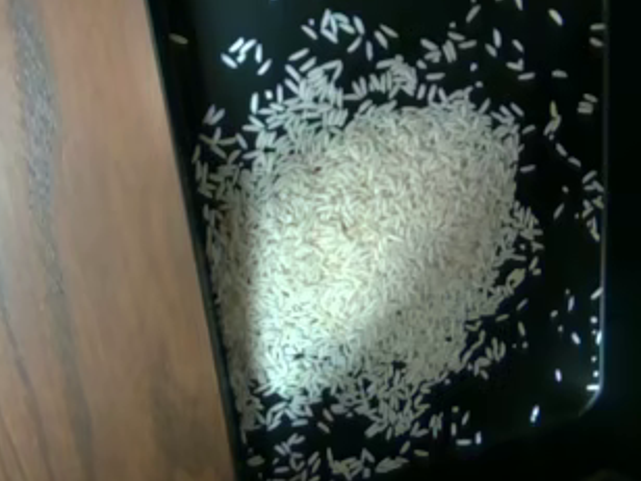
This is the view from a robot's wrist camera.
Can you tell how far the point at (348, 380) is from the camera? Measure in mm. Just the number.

275

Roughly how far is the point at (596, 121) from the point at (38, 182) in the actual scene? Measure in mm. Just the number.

215

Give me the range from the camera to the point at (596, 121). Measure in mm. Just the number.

282

